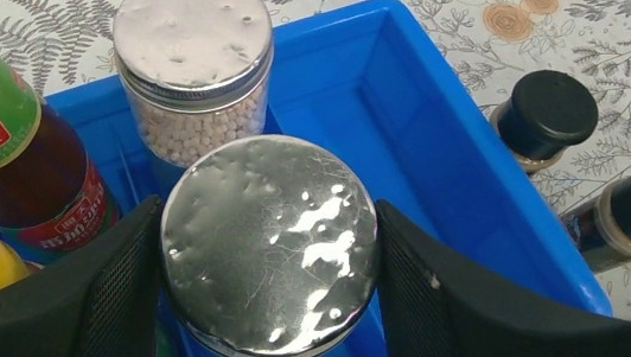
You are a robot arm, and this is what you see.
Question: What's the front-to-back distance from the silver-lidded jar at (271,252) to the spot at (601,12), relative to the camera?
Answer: 29.6 centimeters

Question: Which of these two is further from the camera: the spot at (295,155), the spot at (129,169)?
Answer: The spot at (129,169)

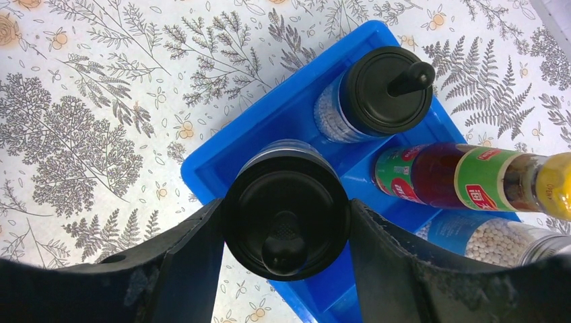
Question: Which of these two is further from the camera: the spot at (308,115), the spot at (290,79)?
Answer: The spot at (308,115)

